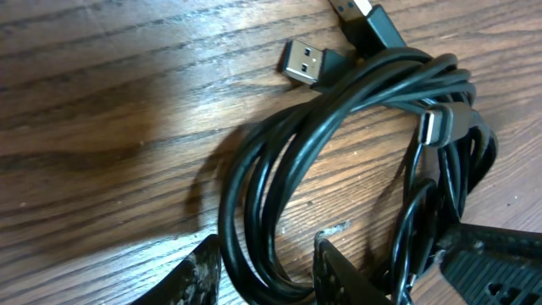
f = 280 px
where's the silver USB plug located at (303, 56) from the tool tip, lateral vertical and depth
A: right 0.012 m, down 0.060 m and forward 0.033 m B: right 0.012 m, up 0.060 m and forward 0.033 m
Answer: B
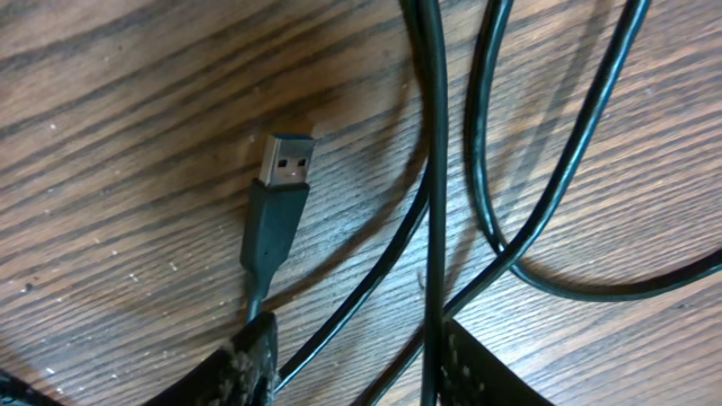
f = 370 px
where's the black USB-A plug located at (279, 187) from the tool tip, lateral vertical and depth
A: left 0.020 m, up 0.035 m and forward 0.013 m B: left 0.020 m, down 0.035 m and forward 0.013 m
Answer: A
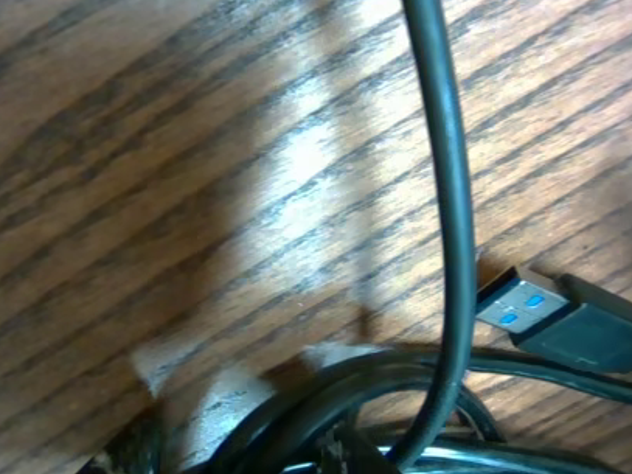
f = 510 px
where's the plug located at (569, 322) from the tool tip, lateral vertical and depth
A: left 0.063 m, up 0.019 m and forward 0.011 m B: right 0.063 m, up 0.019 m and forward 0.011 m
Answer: B
